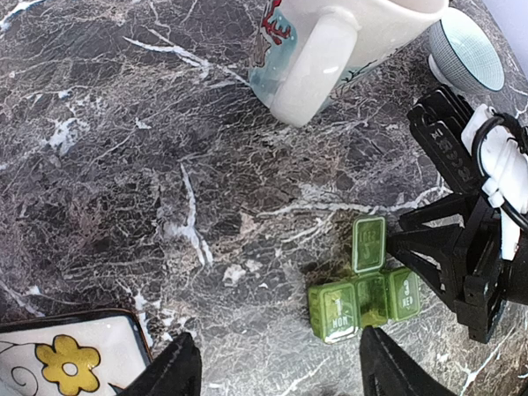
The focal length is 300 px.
- Determine if the end effector, advanced 0.3 metres along its pointing direction, would still be short of the green pill box at 368,228.
- No.
- Exercise: find the lateral displacement from the fingertips to the green pill box at 368,228.
- 0.064 metres to the right.
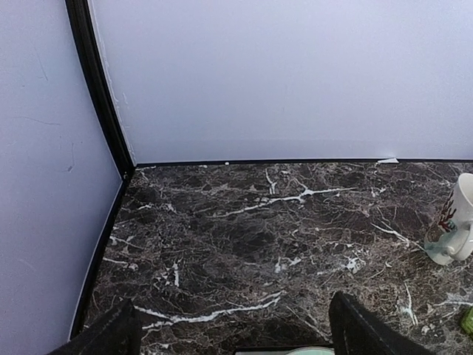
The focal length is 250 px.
- Exercise: find the lateral displacement from the fingertips to the cream mug.
- 0.338 metres to the right.
